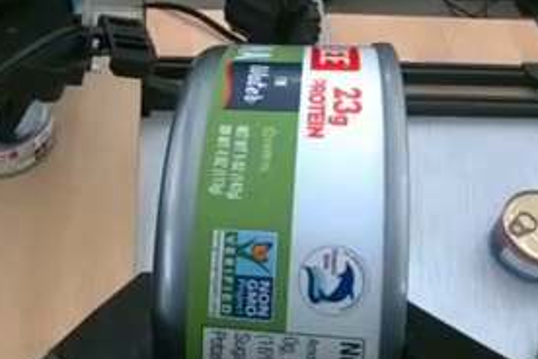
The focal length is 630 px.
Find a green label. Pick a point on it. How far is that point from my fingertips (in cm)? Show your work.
Where the fingertips would meet: pixel (269, 303), depth ≈ 10.9 cm
Green label: pixel (242, 207), depth ≈ 8.4 cm
Forward = object depth - fingertip depth = 8.4 - 10.9 = -2.5 cm
Right of the fingertips ≈ -0.6 cm
Down from the fingertips ≈ -1.7 cm
Straight-line distance = √(forward² + right² + down²) = √((-2.5)² + (-0.6)² + (-1.7)²) = 3.1 cm
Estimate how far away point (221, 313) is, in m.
0.083
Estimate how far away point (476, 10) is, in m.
2.180
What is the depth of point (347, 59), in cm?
9.7
